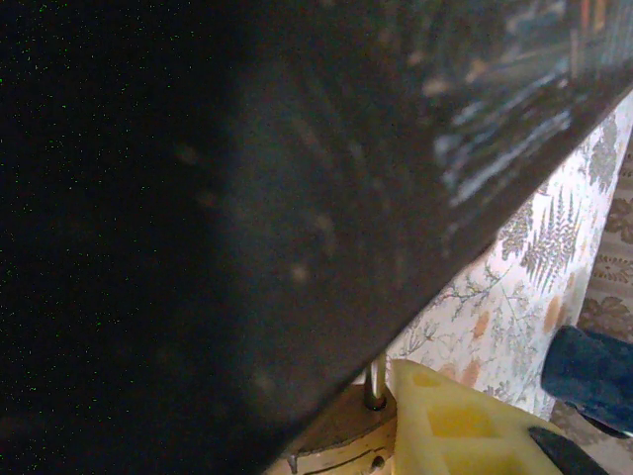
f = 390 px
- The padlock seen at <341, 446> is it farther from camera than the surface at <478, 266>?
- no
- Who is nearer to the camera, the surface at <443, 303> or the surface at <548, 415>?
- the surface at <443, 303>
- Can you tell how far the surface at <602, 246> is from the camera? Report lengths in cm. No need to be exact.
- 52 centimeters
